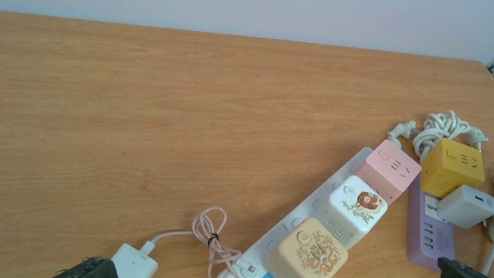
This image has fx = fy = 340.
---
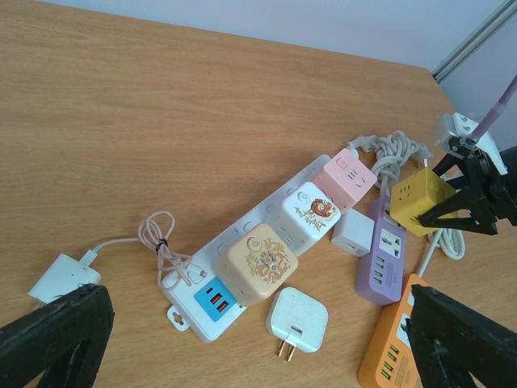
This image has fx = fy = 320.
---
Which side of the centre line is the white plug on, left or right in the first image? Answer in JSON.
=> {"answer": "right"}
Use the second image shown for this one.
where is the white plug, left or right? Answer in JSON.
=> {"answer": "left"}
